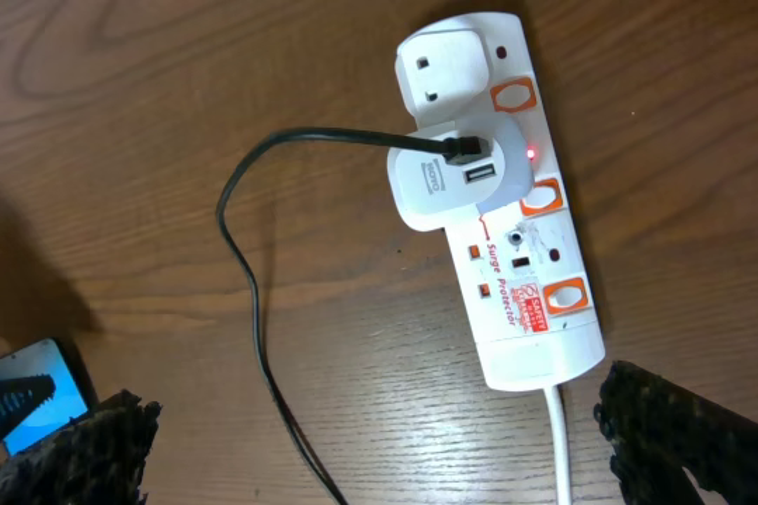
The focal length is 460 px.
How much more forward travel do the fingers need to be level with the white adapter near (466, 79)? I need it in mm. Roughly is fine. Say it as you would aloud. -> one hundred eighty-one millimetres
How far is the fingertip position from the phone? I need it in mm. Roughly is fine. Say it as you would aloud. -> four hundred thirty-three millimetres
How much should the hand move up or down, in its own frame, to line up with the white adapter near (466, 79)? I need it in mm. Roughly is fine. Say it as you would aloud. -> up: fifty-four millimetres
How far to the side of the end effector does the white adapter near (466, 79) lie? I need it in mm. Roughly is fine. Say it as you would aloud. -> right: fifty-seven millimetres
